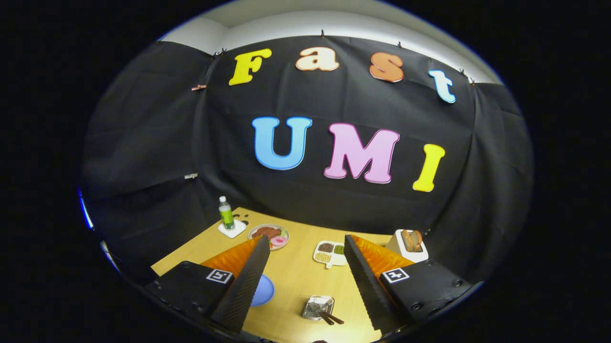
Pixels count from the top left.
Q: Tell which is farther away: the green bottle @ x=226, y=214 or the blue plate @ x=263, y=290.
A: green bottle
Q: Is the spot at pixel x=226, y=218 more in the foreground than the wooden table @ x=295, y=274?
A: No
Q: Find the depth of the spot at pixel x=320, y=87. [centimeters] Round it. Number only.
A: 65
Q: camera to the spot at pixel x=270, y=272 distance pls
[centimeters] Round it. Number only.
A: 48
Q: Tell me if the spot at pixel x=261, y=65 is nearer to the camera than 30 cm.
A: No
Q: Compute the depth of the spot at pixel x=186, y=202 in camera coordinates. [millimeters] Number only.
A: 817
